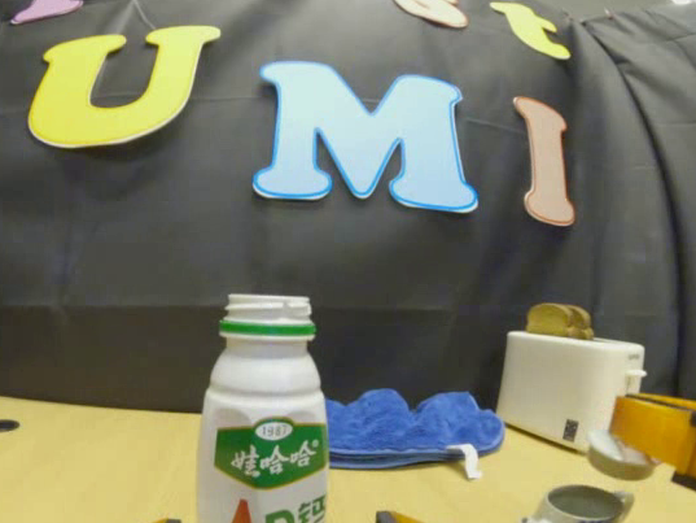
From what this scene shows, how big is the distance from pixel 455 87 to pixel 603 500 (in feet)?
2.563

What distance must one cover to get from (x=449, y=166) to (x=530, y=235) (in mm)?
207

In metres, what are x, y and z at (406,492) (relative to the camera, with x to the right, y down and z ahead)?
(0.070, 0.260, 0.359)

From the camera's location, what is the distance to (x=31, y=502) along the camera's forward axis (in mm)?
225

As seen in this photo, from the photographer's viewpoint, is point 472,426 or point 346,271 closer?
point 472,426

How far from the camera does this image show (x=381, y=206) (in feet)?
2.176

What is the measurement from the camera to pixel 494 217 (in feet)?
2.324

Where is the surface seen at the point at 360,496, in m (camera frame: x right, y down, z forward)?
(0.022, 0.256, 0.346)

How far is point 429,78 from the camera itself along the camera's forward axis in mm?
733

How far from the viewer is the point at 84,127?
58.5cm

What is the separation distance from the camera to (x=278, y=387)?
155mm

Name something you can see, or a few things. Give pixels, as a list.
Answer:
- upright water bottle (262, 479)
- teapot lid (626, 460)

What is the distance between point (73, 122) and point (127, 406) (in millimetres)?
573

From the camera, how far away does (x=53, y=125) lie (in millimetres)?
576

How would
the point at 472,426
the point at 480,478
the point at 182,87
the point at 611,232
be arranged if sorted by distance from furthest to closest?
the point at 611,232
the point at 182,87
the point at 472,426
the point at 480,478

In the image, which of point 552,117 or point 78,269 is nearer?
point 78,269

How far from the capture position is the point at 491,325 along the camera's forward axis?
0.682m

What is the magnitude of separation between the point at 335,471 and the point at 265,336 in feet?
1.125
